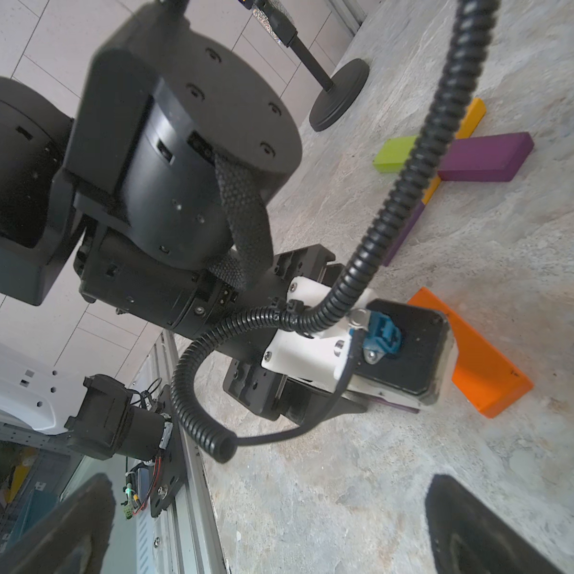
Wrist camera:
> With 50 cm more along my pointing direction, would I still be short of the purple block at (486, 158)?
No
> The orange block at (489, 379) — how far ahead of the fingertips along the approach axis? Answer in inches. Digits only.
3.2
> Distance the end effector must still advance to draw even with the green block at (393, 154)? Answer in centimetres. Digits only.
30.7
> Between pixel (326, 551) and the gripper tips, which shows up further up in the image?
The gripper tips
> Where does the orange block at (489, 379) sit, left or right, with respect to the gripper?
right
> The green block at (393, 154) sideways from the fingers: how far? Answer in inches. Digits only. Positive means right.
+5.0
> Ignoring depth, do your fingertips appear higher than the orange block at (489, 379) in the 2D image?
No
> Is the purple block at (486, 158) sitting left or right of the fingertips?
right
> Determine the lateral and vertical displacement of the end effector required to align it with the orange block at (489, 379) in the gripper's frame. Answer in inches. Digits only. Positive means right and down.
[+4.8, +1.1]
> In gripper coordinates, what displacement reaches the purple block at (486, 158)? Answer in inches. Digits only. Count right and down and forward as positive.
[+6.4, -2.8, +8.1]
